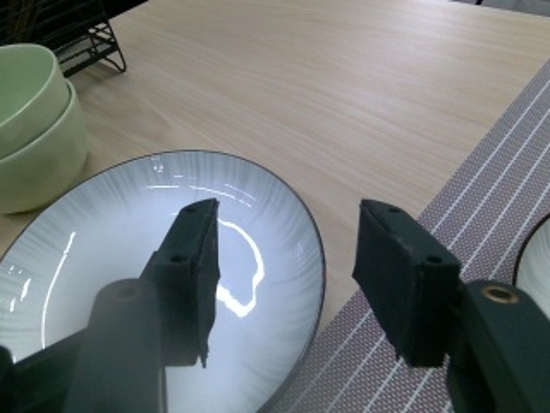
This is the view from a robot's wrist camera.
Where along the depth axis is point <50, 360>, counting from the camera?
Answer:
6.2 centimeters
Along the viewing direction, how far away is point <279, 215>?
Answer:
21.5 centimeters
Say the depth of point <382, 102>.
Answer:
32.3 centimeters
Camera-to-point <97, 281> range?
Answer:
21.8 centimeters
